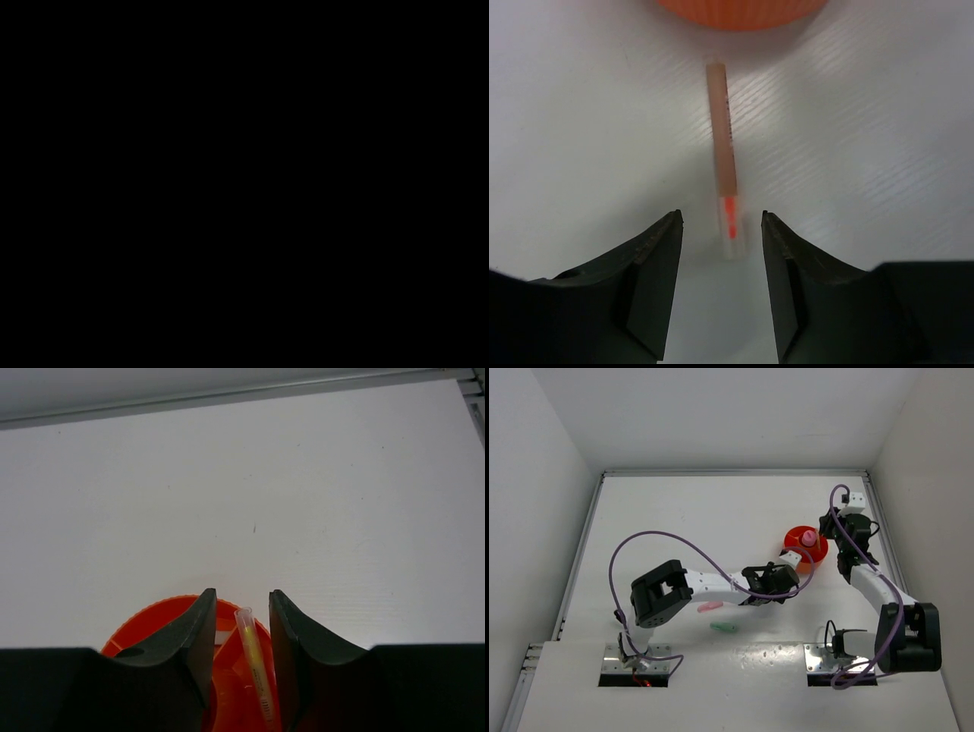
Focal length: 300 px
[INFO] Euclidean the thin pink stick located at (723, 144)–the spot at (703, 224): 5.0 centimeters
[INFO] Euclidean the spot at (735, 230)–the spot at (801, 331): 11.7 centimeters
[INFO] Euclidean the spot at (679, 247)–the spot at (961, 49): 20.2 centimeters
